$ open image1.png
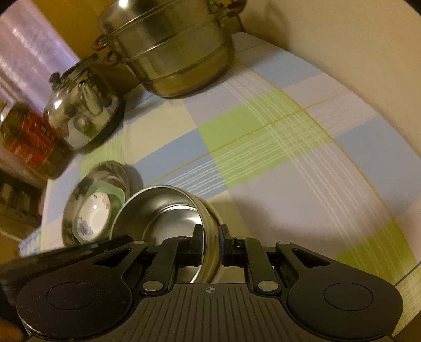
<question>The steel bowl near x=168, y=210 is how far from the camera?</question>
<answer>Estimated at 19.1 centimeters.</answer>
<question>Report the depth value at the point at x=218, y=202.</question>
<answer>27.5 centimeters.</answer>
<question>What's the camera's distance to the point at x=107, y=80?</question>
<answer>Around 49.7 centimeters.</answer>
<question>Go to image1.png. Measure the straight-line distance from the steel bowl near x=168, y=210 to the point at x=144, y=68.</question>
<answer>approx 33.8 centimeters</answer>
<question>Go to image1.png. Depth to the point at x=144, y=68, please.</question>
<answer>The point at x=144, y=68 sits about 35.9 centimeters away.</answer>
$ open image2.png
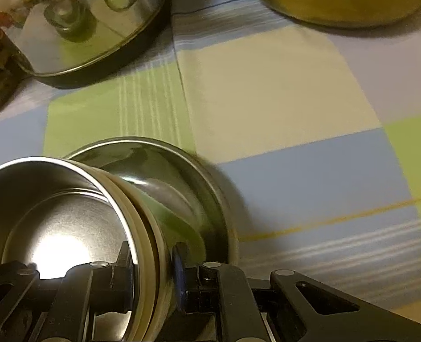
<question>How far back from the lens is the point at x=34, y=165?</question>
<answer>Estimated at 13.6 centimeters.</answer>
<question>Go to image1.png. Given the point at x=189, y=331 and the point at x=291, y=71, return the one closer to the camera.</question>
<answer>I'd say the point at x=189, y=331.</answer>
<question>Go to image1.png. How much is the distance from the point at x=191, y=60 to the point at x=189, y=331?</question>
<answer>I'd say 41.7 centimeters.</answer>
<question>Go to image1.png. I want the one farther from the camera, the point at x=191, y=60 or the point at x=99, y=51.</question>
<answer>I'd go with the point at x=99, y=51.</answer>
